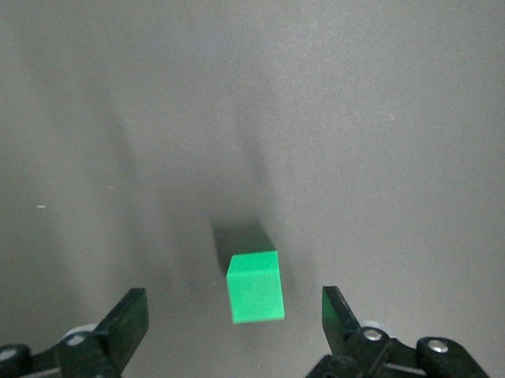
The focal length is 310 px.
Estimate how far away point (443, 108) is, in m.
0.214
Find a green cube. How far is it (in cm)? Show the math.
Location: (253, 276)
Opposite edges: (250, 254), (258, 320)
Apparent span = √((258 − 250)² + (320 − 254)²) = 66 px
True span ≈ 4.7 cm
Distance from the camera = focal length × true span ÷ apparent span = 310 × 4.7 ÷ 66 = 22.1 cm
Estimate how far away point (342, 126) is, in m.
0.218
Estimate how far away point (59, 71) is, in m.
0.216
